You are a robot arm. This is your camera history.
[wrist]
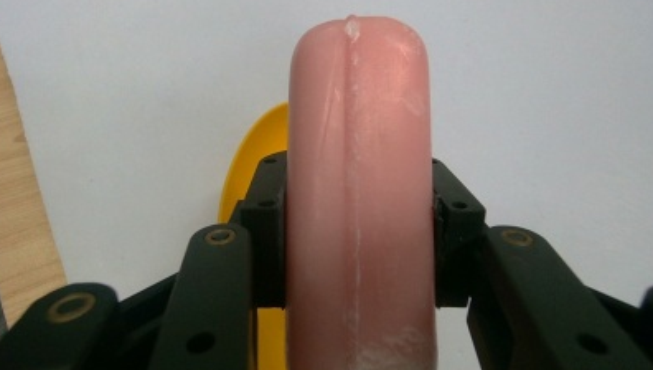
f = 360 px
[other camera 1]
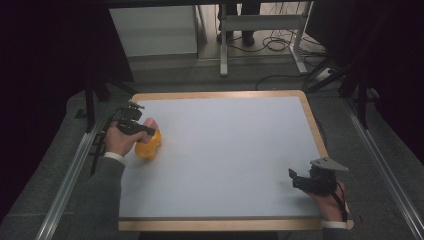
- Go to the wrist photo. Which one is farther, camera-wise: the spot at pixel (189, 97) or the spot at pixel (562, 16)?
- The spot at pixel (562, 16)
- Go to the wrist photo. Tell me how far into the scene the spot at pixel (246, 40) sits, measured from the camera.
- Approximately 0.21 m
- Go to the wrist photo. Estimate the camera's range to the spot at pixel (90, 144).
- Approximately 0.18 m
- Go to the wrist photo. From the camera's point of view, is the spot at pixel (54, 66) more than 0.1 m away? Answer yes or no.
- Yes
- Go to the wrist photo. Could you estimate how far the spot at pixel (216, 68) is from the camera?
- Approximately 0.20 m
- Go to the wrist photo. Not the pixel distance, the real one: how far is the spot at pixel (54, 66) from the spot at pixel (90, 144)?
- Approximately 0.05 m
